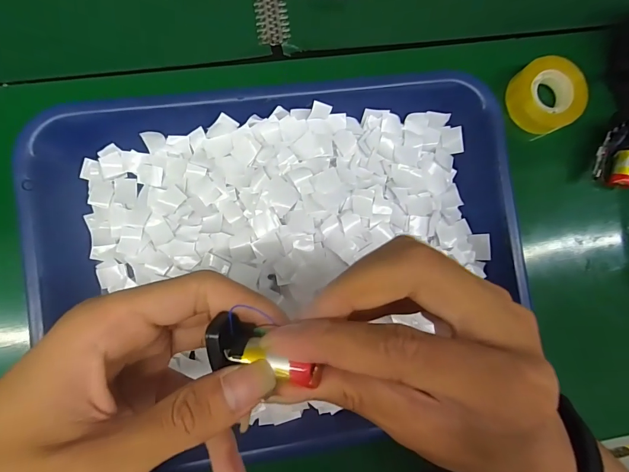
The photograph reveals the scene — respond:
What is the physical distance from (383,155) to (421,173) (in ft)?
0.111

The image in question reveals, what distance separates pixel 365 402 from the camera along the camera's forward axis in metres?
0.137

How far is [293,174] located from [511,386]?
0.185 metres

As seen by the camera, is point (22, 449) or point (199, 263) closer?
point (22, 449)

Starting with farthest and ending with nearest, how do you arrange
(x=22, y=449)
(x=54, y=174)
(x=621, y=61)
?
(x=621, y=61), (x=54, y=174), (x=22, y=449)

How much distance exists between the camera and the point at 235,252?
252 mm

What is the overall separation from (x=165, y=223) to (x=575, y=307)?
41.2 cm

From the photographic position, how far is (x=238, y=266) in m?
0.254

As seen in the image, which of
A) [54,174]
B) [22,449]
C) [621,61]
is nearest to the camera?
[22,449]

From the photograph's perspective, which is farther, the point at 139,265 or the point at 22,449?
the point at 139,265

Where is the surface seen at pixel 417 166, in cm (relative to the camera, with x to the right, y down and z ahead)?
(8.1, -5.4, 27.4)

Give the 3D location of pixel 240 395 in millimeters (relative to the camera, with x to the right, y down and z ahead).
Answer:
(-26, 57, 126)

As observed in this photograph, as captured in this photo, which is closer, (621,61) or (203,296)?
(203,296)

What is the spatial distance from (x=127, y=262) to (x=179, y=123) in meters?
0.108

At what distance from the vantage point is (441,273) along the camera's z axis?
11.9 cm

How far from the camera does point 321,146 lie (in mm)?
256

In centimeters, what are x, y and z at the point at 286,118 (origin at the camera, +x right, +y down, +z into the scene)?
(-2.0, -8.5, 25.5)

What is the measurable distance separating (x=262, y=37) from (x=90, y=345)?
256mm

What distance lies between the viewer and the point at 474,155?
0.888 ft

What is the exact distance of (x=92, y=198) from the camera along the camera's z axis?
262 millimetres

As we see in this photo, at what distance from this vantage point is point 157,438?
11.5 centimetres

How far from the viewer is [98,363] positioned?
0.411 feet

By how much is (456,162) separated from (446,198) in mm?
32
